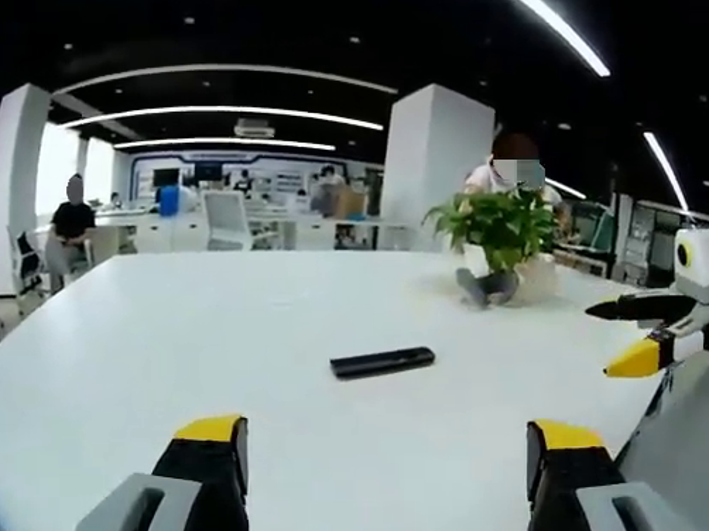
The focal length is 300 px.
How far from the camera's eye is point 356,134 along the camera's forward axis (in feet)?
16.551

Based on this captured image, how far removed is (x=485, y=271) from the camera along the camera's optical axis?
0.754 m

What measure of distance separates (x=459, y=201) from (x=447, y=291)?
26.8 cm

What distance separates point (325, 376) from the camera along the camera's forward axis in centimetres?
36.9

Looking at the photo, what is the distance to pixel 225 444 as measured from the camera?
8.1cm

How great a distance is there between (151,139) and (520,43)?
5.778 m

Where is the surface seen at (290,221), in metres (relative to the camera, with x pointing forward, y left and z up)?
(2.780, 0.615, 0.420)

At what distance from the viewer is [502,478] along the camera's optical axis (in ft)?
0.641

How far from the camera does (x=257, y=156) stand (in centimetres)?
507.8

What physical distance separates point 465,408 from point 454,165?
9.603 feet

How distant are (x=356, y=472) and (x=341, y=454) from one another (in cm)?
2.7

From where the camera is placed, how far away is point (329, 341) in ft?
1.536

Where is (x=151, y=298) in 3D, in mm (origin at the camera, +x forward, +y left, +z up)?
(560, 463, -70)

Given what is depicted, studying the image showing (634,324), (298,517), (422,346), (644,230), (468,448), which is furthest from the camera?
(644,230)

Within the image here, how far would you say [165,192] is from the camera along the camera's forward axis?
2659 millimetres

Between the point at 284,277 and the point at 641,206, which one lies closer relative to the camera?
the point at 284,277

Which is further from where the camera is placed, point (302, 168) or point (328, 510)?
point (302, 168)

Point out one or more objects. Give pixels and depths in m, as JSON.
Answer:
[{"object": "white table", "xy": [206, 333], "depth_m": 0.447}, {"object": "slim black remote control", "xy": [382, 360], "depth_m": 0.390}, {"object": "potted green plant", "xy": [499, 228], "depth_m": 0.694}]
